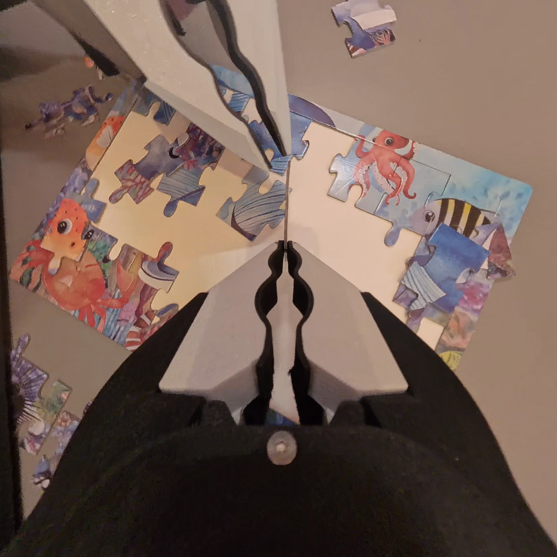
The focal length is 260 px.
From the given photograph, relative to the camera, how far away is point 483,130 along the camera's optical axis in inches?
6.63

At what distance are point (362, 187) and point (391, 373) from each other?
0.140 metres

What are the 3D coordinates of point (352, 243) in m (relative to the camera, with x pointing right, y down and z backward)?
(0.050, -0.024, -0.172)

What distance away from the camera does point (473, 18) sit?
0.178 metres

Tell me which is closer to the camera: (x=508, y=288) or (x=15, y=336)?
(x=508, y=288)

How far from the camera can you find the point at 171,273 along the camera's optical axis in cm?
18.5

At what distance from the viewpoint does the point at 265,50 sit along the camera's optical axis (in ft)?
0.356

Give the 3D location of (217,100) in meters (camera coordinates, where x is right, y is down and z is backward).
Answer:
(-0.027, -0.079, -0.112)

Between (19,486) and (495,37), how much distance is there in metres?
0.448

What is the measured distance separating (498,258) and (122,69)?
21.8 cm

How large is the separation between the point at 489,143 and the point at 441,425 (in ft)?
0.643

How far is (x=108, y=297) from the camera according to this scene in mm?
189

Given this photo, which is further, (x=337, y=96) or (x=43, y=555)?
(x=337, y=96)

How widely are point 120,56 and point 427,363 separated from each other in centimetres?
14.9

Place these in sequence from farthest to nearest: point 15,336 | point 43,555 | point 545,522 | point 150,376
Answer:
1. point 15,336
2. point 545,522
3. point 150,376
4. point 43,555

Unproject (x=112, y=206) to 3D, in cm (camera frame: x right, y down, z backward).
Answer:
(-12.5, -5.5, -19.7)

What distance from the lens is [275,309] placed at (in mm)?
172

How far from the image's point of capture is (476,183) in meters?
0.165

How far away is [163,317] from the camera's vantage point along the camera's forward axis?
182 millimetres

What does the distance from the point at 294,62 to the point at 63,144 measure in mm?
194

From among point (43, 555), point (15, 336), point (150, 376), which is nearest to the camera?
point (43, 555)

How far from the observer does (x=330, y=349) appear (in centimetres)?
7.4

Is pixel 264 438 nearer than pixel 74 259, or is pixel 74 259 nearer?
pixel 264 438
